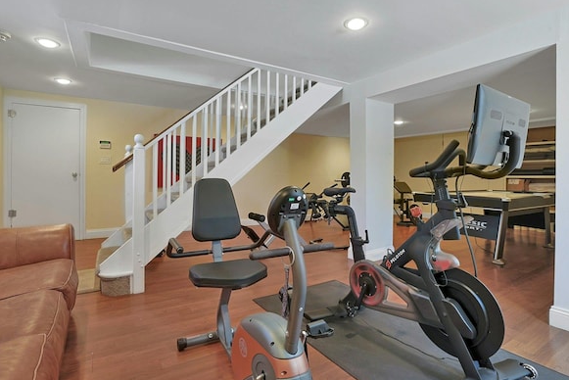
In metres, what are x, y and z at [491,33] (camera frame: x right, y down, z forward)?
(1.69, -1.28, 2.47)

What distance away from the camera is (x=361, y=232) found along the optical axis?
3.88 metres

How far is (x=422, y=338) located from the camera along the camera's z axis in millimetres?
2014

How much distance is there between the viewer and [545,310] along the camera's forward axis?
240cm

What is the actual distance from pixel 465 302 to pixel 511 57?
6.61 feet

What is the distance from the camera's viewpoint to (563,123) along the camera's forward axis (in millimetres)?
2120

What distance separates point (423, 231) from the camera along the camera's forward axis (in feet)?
5.53

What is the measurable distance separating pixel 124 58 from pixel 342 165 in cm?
565

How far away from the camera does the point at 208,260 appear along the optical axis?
3.88m

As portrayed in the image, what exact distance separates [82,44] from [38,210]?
3.09 m

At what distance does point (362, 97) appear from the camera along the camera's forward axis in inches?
146

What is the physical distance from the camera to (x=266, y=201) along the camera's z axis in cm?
677

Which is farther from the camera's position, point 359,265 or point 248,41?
point 248,41

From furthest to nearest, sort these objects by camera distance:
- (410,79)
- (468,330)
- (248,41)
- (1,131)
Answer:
(1,131) > (410,79) > (248,41) > (468,330)

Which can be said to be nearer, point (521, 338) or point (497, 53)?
point (521, 338)

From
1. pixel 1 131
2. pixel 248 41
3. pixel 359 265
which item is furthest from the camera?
pixel 1 131

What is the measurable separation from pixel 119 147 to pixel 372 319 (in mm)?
4727

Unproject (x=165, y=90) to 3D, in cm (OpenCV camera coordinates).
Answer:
(-175, -147, 440)

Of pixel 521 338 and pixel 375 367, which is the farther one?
pixel 521 338

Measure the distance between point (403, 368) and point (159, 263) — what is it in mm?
2986

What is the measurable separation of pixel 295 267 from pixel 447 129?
7088 millimetres

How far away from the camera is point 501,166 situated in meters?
1.49

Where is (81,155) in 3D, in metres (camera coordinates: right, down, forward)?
(-3.24, -0.56, 4.75)
